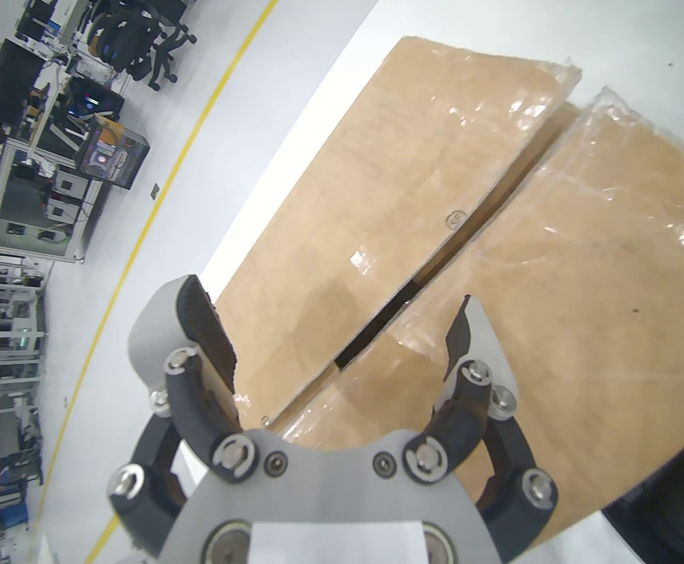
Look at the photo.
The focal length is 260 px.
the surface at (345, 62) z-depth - 39cm
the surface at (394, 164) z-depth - 15cm
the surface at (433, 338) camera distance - 13cm
